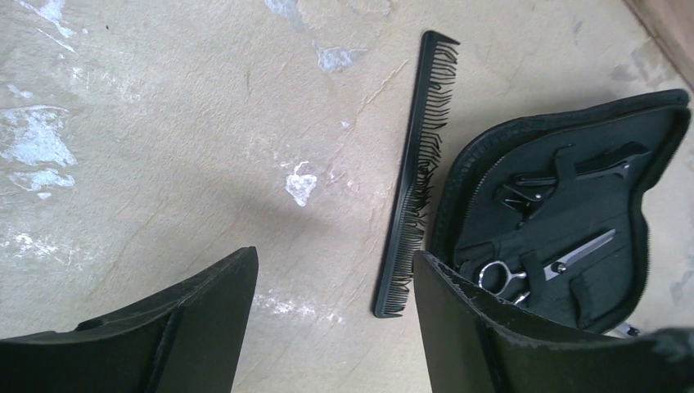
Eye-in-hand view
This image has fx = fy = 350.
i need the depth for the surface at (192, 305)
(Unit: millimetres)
86 millimetres
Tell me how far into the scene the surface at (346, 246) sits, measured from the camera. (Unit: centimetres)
20.1 centimetres
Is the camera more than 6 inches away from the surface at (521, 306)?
Yes
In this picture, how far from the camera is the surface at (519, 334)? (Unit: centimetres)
6.6 centimetres
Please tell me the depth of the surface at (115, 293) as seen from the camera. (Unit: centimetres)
15.7 centimetres
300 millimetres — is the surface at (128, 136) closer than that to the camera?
Yes
